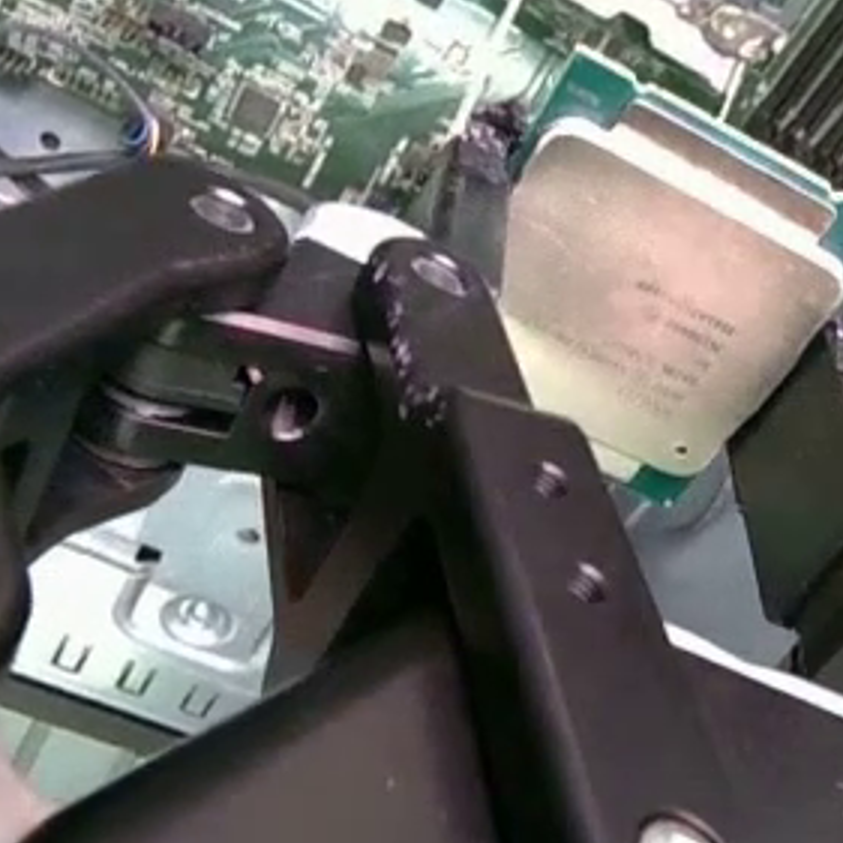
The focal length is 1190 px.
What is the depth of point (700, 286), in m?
0.144
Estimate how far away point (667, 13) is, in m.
0.297
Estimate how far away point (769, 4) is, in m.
0.301
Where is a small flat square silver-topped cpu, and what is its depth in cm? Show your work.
Location: (664, 319)
Endpoints: (508, 204), (791, 369)
Size in pixels = sqrt((791 - 508)^2 + (369 - 204)^2) = 328 px
Actual size: about 4.2 cm
Depth = focal length * actual size / size in pixels = 1190 * 4.2 / 328 = 15.2 cm
